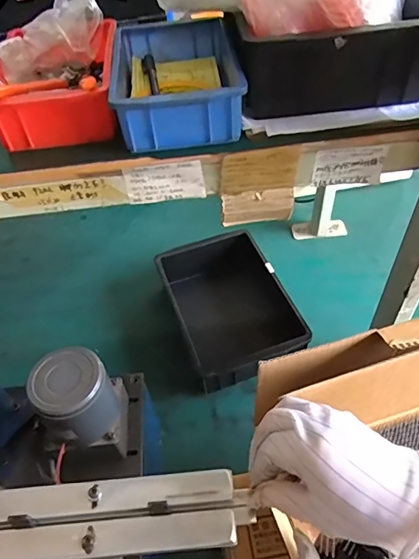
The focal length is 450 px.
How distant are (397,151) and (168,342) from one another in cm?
52.8

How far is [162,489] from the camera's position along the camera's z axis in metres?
0.37

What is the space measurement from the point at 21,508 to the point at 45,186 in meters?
0.31

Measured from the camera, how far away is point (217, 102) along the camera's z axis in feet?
1.41

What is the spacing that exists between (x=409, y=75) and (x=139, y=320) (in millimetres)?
619

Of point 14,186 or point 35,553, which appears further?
point 14,186

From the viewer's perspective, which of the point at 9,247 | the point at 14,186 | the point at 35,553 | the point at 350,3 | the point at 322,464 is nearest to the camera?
the point at 322,464

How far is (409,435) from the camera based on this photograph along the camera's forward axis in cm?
50.3

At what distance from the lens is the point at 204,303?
0.90m

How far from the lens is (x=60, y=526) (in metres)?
0.36

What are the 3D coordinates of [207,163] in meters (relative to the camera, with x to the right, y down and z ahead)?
(-0.002, -0.123, 0.475)

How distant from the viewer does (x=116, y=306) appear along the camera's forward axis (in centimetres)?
90.5

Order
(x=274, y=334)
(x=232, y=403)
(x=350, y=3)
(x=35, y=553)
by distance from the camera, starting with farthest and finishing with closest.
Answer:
(x=274, y=334) > (x=232, y=403) > (x=350, y=3) > (x=35, y=553)

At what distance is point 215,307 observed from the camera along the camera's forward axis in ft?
2.95

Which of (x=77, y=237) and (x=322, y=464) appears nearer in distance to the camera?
(x=322, y=464)

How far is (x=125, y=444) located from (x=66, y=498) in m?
0.16

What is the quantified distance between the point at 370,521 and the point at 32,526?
26.1cm

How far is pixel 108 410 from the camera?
1.613 ft

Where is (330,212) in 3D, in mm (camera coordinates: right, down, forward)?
(275, -153, 1016)

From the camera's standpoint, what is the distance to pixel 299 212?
1.04m

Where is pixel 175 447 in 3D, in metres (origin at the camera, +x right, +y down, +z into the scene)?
(-0.053, 0.265, 0.706)

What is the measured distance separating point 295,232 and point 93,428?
701 mm

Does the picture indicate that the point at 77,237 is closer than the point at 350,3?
No
